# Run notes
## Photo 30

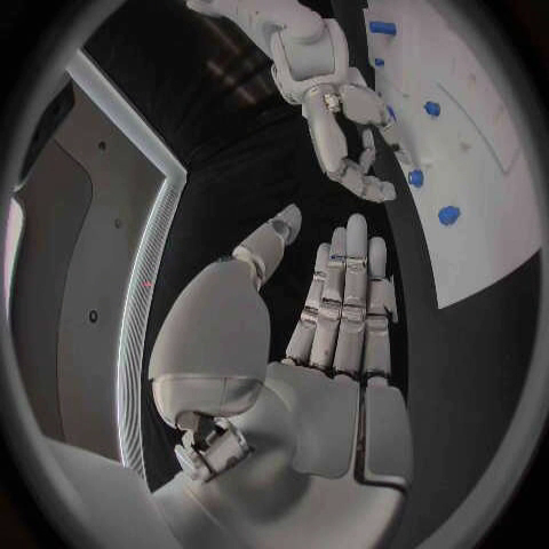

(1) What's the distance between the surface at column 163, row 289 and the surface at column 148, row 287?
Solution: 205 millimeters.
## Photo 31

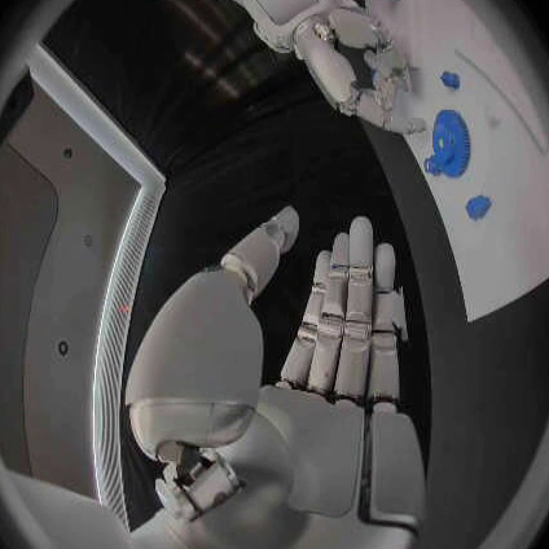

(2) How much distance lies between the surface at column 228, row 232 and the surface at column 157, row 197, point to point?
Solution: 1150 millimeters.
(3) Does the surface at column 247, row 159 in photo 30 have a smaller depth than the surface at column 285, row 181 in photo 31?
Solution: Nope.
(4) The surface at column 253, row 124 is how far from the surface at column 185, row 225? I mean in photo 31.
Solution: 863 millimeters.
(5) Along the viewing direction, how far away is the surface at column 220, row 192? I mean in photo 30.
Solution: 1156 millimeters.
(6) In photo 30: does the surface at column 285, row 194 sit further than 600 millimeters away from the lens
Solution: Yep.
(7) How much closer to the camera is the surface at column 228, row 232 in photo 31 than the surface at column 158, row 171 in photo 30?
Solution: 231 millimeters.
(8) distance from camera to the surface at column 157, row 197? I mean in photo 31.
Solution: 1483 millimeters.
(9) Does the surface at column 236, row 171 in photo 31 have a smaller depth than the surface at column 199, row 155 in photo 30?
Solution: Yep.
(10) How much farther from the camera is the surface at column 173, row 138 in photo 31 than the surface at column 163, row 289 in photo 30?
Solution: 181 millimeters.
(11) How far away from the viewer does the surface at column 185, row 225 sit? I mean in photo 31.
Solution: 1150 millimeters.
